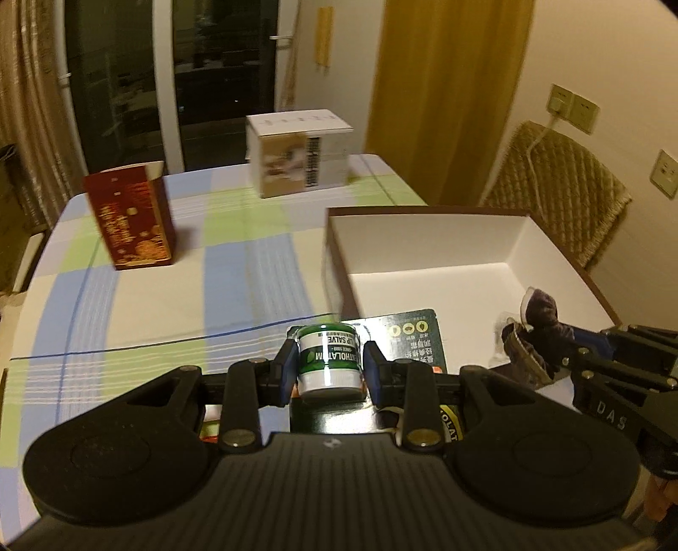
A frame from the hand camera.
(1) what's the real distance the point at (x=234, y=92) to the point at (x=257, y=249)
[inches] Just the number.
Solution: 57.2
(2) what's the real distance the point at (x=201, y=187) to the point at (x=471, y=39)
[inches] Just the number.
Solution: 31.8
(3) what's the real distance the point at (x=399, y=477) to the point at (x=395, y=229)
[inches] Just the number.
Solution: 15.8
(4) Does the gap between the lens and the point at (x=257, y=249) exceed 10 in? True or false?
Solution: true
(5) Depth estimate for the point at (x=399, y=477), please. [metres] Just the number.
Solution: 0.048
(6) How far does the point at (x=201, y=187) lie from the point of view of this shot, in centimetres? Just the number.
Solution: 63.1
